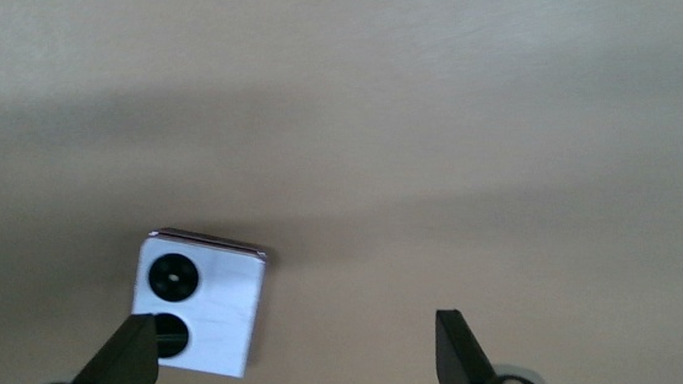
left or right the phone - Left
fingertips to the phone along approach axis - 0.124 m
